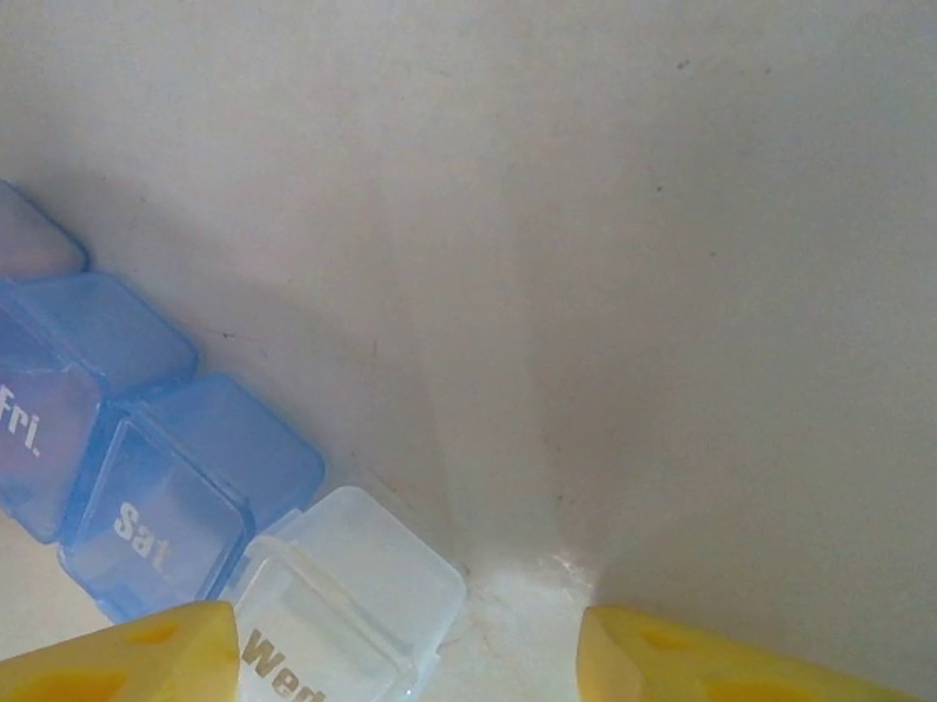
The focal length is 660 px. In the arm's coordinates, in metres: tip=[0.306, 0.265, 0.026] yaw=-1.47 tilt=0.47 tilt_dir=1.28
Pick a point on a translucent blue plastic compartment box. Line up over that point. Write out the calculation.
Translucent blue plastic compartment box: pixel (60, 349)
Spot straight below the gripper: (409, 634)
Gap right in the image ≈ -0.051 m
Gap up in the image ≈ 0.039 m
Image right, in the arm's axes = (cos(yaw), sin(yaw)) = (cos(-1.47), sin(-1.47)) = (0.101, -0.995)
Image up, in the arm's axes = (-sin(yaw), cos(yaw)) = (0.995, 0.101)
Move = gap right × image right + gap up × image up = -0.051 × (0.101, -0.995) + 0.039 × (0.995, 0.101) = (0.034, 0.055) m
New position = tip + move = (0.306, 0.265) + (0.034, 0.055) = (0.340, 0.320) m
Length of the move = √(0.034² + 0.055²) = 0.065 m
Lined up to begin with (within 0.02 m)? 0.065 ≥ 0.02, so no
